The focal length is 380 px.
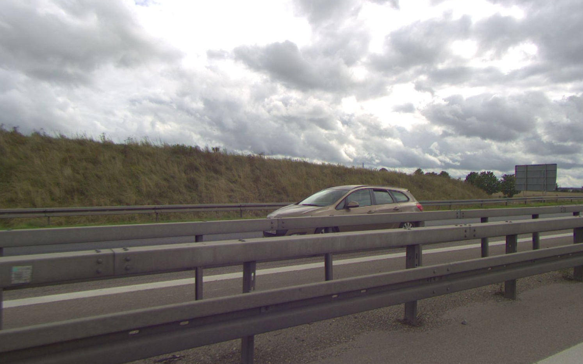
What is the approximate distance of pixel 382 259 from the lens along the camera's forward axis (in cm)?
755

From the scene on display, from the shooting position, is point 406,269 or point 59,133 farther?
point 59,133

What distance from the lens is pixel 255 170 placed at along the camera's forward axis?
110 ft

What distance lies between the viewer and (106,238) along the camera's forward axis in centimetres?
398

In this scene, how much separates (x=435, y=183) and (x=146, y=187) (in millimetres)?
37520

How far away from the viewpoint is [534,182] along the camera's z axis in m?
43.9

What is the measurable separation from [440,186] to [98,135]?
4029 centimetres

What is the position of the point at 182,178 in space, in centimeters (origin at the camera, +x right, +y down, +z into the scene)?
(-804, -21, 2772)

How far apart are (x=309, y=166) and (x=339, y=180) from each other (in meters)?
3.34

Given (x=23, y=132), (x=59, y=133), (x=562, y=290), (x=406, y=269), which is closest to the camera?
(x=562, y=290)

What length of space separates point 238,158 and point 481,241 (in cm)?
2788

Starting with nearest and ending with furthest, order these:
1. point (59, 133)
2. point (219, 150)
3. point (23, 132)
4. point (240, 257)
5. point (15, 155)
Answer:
point (240, 257), point (15, 155), point (23, 132), point (59, 133), point (219, 150)

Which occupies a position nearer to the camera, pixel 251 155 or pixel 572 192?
pixel 251 155

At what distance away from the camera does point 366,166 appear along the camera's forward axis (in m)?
45.9

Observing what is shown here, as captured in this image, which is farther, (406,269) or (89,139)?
(89,139)

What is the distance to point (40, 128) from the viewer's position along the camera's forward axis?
26922mm

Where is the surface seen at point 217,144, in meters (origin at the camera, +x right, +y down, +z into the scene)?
(-6.88, -3.37, 35.29)

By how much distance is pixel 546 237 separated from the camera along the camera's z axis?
11.0m

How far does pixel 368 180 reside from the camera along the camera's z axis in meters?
42.3

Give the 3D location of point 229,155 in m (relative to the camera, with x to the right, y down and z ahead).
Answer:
(-5.56, -2.22, 33.70)

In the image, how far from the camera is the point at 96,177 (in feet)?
80.3

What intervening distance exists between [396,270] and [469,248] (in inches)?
127

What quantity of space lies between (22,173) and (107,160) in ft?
18.1
